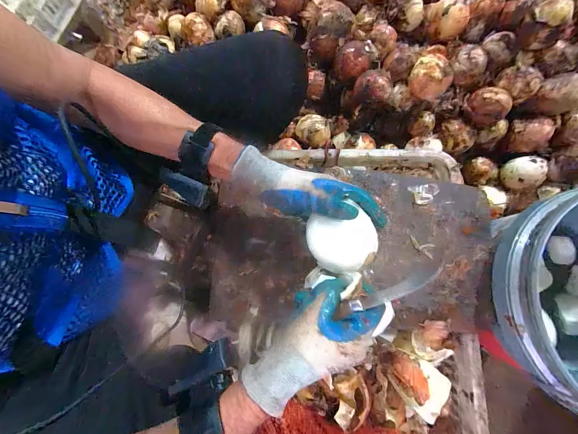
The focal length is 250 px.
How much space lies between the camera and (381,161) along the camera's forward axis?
448 millimetres

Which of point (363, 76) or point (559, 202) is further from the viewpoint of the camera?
point (363, 76)

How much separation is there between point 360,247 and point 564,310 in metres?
0.483

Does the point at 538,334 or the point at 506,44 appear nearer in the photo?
the point at 538,334

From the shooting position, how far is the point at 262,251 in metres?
0.394

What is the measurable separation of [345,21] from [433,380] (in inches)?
28.74

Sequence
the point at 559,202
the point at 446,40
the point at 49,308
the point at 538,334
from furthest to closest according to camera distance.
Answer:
1. the point at 446,40
2. the point at 559,202
3. the point at 538,334
4. the point at 49,308

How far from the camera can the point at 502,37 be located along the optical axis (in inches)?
22.21

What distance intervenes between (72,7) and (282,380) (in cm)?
96.4

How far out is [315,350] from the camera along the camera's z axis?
224 mm

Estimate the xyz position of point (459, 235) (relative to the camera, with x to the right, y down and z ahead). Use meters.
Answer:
(0.263, 0.029, 0.391)

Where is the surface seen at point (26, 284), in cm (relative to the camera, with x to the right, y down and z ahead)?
(-27.5, 7.1, 26.7)

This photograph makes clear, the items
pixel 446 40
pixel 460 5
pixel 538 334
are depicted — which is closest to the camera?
pixel 538 334

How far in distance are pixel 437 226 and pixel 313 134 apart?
381 mm

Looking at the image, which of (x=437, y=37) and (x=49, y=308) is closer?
(x=49, y=308)

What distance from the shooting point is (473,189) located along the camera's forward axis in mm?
402

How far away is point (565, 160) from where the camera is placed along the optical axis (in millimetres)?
590

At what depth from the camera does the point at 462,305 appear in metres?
0.372

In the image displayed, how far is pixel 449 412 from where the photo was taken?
414mm

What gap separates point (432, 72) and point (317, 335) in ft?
1.941

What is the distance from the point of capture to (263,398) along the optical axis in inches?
8.50

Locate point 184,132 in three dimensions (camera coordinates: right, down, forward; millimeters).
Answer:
(-123, -100, 301)

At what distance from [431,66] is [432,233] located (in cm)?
38.6
